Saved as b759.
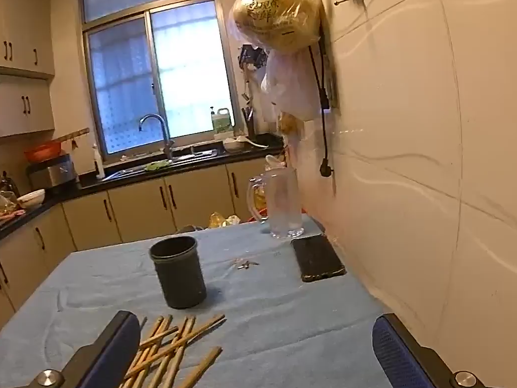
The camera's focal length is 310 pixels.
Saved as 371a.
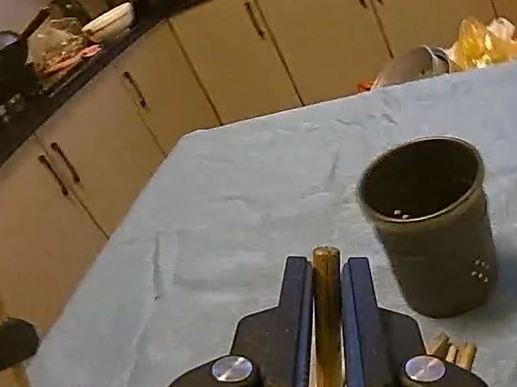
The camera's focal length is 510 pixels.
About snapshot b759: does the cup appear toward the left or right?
left
